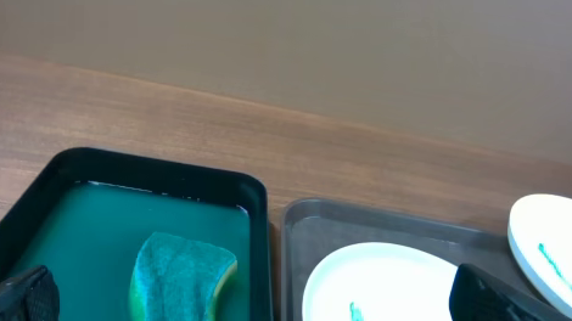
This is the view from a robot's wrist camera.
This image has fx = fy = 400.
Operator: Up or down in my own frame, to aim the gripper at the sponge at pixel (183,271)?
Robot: You'd move down.
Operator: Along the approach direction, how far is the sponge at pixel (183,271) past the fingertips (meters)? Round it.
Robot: 0.13 m in the pointing direction.
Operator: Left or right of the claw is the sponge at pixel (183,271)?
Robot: The answer is left.
